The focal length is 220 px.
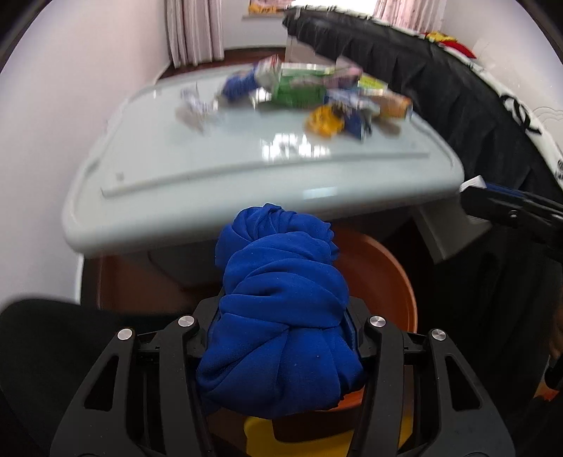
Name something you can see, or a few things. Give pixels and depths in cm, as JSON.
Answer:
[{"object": "bundled blue cloth", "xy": [281, 316], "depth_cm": 6.9}]

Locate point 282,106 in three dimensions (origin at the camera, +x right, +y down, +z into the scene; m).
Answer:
(-0.002, -0.210, 0.325)

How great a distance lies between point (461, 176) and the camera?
0.269 m

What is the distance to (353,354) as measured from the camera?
63 mm

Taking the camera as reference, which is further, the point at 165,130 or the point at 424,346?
the point at 165,130

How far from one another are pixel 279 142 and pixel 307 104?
0.391 feet

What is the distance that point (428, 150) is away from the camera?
29.8cm

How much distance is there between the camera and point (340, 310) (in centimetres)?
7.5

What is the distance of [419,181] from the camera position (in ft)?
0.817

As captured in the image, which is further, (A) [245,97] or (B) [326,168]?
(A) [245,97]

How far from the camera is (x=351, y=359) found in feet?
0.202

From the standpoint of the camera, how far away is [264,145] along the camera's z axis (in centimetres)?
26.0

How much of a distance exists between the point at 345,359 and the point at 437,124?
1.711ft

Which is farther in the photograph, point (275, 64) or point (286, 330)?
point (275, 64)

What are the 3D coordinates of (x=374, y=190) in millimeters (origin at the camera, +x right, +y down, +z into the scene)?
(106, -46, 234)

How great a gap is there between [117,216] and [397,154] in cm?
37.5

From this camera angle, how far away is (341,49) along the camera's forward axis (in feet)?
1.889

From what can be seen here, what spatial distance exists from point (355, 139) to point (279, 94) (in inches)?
5.46
